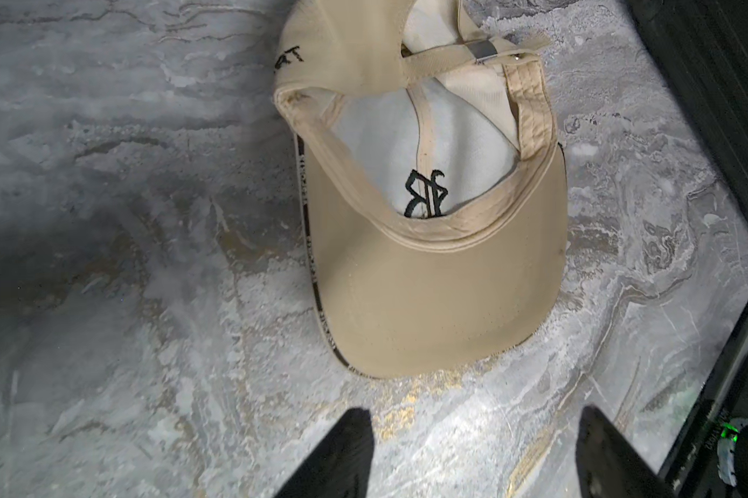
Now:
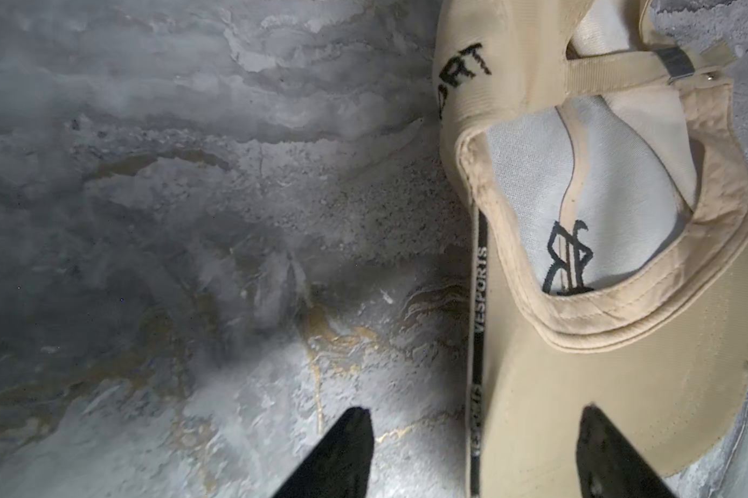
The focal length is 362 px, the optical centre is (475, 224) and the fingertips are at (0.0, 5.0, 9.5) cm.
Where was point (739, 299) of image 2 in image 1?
[548, 206]
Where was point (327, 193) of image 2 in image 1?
[235, 158]
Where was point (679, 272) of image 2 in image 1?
[510, 195]
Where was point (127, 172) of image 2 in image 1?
[102, 151]
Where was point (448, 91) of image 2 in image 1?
[276, 73]
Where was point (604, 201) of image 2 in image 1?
[455, 155]
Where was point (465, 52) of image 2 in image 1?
[288, 51]
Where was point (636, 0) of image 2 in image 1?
[455, 12]
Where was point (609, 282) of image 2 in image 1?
[457, 207]
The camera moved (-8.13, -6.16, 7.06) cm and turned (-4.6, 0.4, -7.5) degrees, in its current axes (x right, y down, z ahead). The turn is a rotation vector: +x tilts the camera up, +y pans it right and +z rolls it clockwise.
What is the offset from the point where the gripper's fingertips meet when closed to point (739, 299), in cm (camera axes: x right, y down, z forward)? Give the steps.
Match in image 1: (548, 206)
Lens distortion: small
With the camera's turn undone = (548, 206) rotated by (4.6, -0.4, 7.5) degrees = (549, 186)
Parallax in x = 549 - 739 = -190 px
Pixels from centre = 549 - 475 = 74 px
Depth = (focal length × move right - pixels from centre × move ahead) / parallax = (362 × (-8.13) - 74 × 7.06) / (-190) = (-2943.06 - 522.44) / (-190) = -3465.5 / (-190) = 18.2 cm
Right of the camera ≈ 13.3 cm
Down from the camera ≈ 3.5 cm
Offset = (right, down, depth) - fingertips = (13.3, 3.5, 18.2) - (0.0, 5.0, 9.5) = (13.3, -1.5, 8.7) cm
Would closing now pinch that exact spot? no
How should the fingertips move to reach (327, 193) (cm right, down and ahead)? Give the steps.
Match in image 1: (235, 158)
Lens distortion: small
With the camera's turn undone = (235, 158) rotated by (4.6, -0.4, 7.5) degrees = (239, 95)
Parallax in y = 95 - 193 = -98 px
Pixels from centre = 95 - 224 = -129 px
Depth = (focal length × move down - pixels from centre × move ahead) / parallax = (362 × (-6.16) - (-129) × 7.06) / (-98) = (-2229.92 - (-910.74)) / (-98) = -1319.18 / (-98) = 13.5 cm
Right of the camera = (x - centre x) × depth / focal length = (327 - 475) × 13.5 / 362 = -5.5 cm
Down from the camera = (y - centre y) × depth / focal length = (193 - 224) × 13.5 / 362 = -1.2 cm
Offset = (right, down, depth) - fingertips = (-5.5, -1.2, 13.5) - (0.0, 5.0, 9.5) = (-5.5, -6.2, 4.0) cm
Would closing now pinch that exact spot? no
